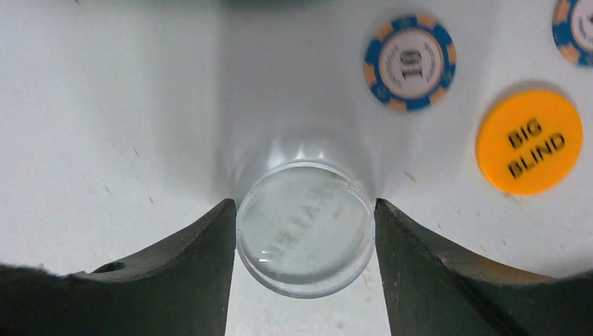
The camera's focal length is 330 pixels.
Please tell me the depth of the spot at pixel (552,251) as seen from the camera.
Around 15.9cm.
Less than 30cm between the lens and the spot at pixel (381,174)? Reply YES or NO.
YES.
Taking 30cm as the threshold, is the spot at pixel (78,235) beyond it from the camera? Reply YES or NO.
NO.
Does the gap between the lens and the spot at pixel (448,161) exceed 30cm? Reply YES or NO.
NO.
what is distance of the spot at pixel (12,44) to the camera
Around 13.8cm.
